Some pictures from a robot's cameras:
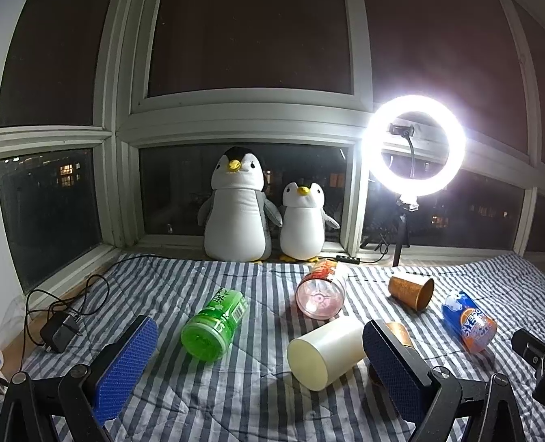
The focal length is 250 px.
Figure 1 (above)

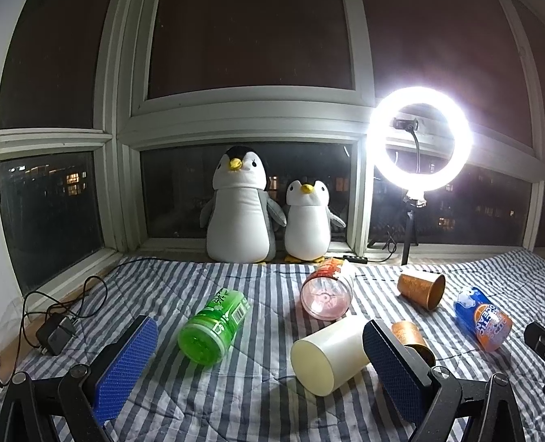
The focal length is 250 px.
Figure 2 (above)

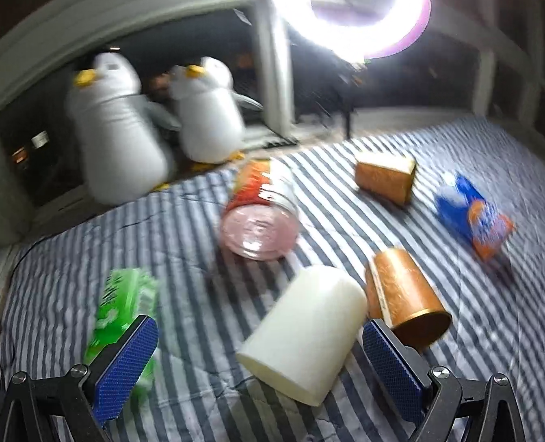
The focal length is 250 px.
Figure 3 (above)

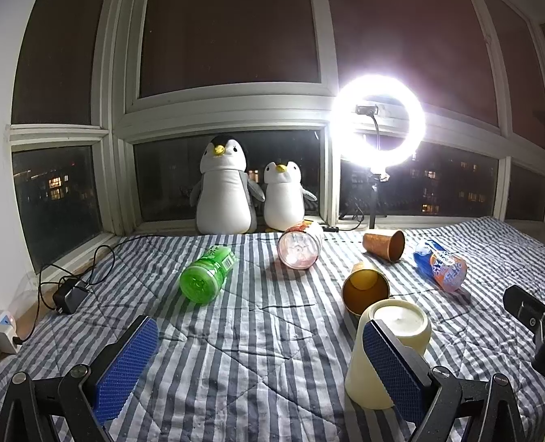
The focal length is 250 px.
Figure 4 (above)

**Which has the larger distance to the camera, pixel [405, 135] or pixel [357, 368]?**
pixel [405, 135]

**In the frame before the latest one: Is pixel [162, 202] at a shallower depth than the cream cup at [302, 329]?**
no

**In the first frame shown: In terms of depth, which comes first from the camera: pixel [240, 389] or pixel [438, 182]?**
pixel [240, 389]

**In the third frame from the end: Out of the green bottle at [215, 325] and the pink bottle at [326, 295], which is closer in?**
the green bottle

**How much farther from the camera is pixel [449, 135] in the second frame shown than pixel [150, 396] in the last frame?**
14.8 in

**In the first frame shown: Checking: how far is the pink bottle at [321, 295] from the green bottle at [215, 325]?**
7.4 in

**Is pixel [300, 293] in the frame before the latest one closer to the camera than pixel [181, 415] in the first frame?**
yes

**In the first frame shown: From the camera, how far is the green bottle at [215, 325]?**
11.9 in

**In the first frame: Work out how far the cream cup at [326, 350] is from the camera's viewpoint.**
10.0 in

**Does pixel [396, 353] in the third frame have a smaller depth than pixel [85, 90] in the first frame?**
yes

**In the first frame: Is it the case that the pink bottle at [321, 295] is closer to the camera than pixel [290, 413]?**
no

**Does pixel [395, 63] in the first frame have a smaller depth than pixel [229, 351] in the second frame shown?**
no

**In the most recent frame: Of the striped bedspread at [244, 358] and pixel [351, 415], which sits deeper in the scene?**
the striped bedspread at [244, 358]

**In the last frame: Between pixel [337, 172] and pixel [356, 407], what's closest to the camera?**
pixel [356, 407]

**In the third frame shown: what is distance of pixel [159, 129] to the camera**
15.6 in

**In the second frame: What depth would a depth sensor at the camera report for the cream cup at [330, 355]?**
8.9 in

